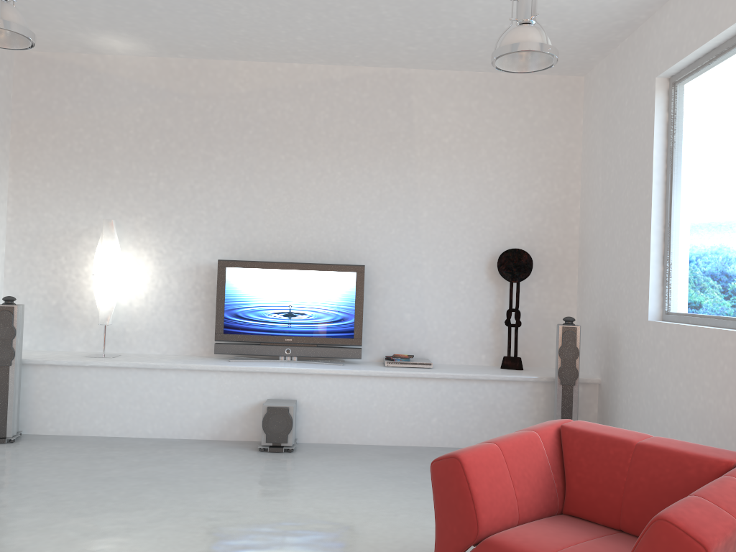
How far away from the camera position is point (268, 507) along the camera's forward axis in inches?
154

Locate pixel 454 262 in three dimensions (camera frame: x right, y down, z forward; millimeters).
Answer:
(839, -129, 6172)

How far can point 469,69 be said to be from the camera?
6.15 m

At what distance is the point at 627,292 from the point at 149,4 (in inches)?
172

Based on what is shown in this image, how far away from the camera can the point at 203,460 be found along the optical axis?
4865 mm

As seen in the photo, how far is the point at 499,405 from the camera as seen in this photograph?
5.56 metres

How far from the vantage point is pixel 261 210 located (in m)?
6.13

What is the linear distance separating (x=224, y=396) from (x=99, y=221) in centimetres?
213

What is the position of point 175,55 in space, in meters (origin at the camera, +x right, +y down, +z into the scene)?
(-1.83, -2.10, 6.07)

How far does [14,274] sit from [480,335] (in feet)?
14.8

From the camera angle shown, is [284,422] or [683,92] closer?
[683,92]

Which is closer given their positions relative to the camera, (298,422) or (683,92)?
(683,92)

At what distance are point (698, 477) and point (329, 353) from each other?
3.71 metres

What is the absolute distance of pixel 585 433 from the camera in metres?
3.01

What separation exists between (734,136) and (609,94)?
1.81 metres

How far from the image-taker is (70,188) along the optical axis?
20.0ft

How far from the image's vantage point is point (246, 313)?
5.87 metres

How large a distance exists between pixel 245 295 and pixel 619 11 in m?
3.87

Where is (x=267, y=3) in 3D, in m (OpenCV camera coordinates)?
(-0.77, -2.08, 4.87)

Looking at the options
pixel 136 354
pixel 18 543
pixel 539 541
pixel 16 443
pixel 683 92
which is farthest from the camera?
pixel 136 354

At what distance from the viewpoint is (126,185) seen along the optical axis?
610cm

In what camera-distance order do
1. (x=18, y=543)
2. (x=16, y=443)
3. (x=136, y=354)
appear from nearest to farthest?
(x=18, y=543) < (x=16, y=443) < (x=136, y=354)

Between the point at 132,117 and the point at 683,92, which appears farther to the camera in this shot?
the point at 132,117
